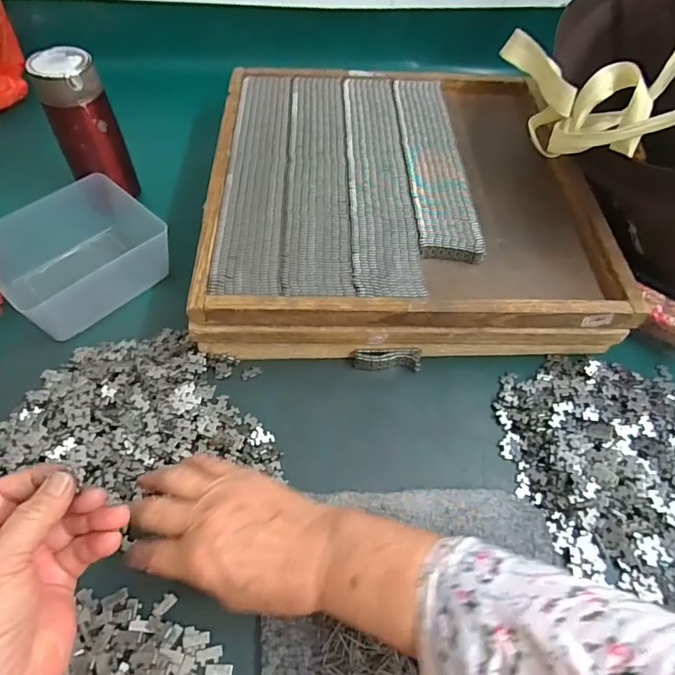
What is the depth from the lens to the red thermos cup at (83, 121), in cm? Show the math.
Edge pixels: (73, 46), (132, 196)
True size across the line of sight ≈ 17.4 cm
Size in pixels = sqrt((132 - 73)^2 + (196 - 46)^2) = 161 px
Focal length ≈ 480 px
Distance from the camera = focal length * true size / size in pixels = 480 * 17.4 / 161 = 51.9 cm
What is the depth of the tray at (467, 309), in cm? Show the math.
Edge pixels: (186, 298), (643, 298)
True size across the line of sight ≈ 51.8 cm
Size in pixels = 643 - 186 = 457 px
Distance from the camera = focal length * true size / size in pixels = 480 * 51.8 / 457 = 54.4 cm
